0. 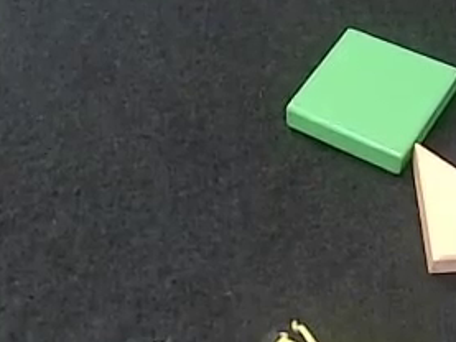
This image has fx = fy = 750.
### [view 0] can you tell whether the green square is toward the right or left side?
Right

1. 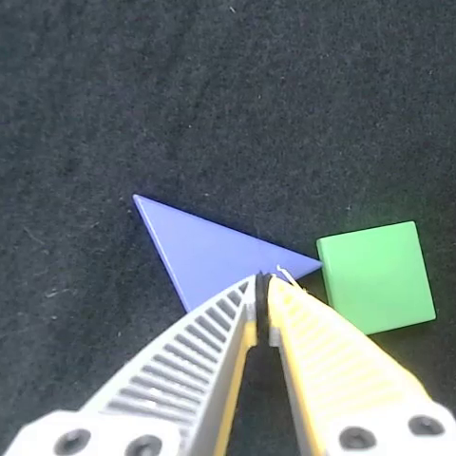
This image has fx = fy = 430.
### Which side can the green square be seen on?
Right

